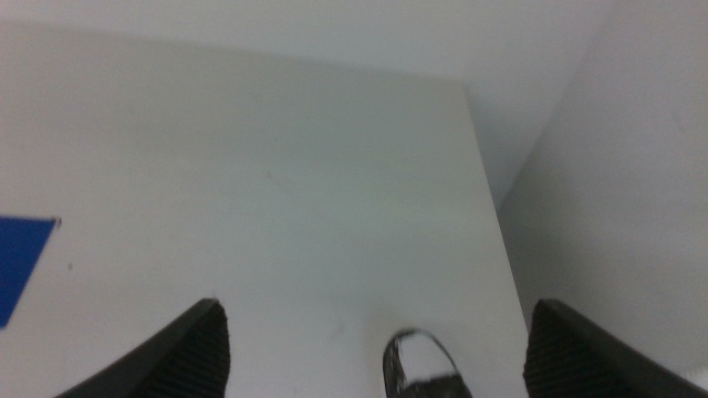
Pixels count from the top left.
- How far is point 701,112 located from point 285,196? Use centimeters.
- About 38.4 centimeters apart.
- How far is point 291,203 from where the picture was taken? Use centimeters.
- 46.7 centimeters or so.
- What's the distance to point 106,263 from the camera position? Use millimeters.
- The depth is 397 millimeters.
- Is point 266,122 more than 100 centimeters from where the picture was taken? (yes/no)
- no
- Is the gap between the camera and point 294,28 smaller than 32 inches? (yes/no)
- yes
